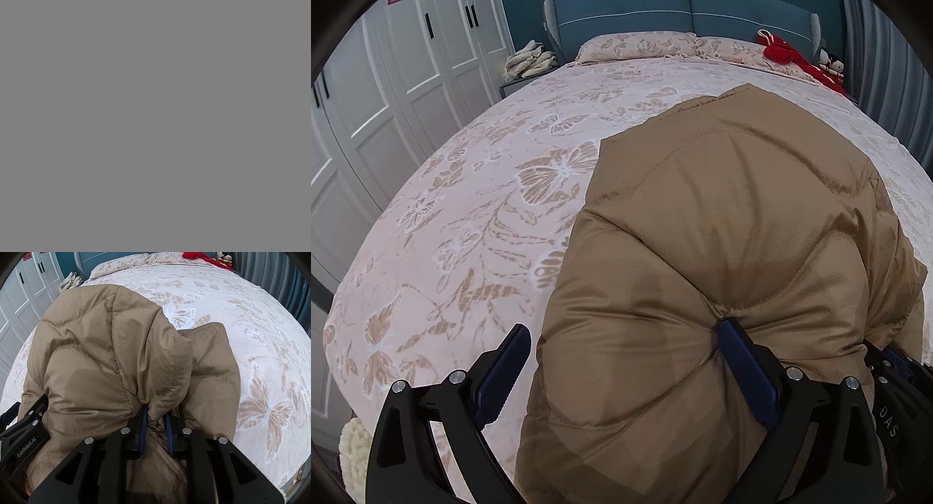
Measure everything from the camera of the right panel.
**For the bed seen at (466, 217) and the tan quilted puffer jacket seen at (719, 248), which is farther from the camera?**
The bed, it's more distant.

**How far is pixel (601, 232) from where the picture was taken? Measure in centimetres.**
The camera is 11.8 centimetres from pixel (601, 232).

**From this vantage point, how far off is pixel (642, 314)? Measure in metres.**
It's about 0.101 metres away.

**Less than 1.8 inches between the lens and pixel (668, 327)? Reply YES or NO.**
NO

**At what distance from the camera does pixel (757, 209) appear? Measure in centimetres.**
Close to 9.3 centimetres.

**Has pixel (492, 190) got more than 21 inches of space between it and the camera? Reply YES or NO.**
NO

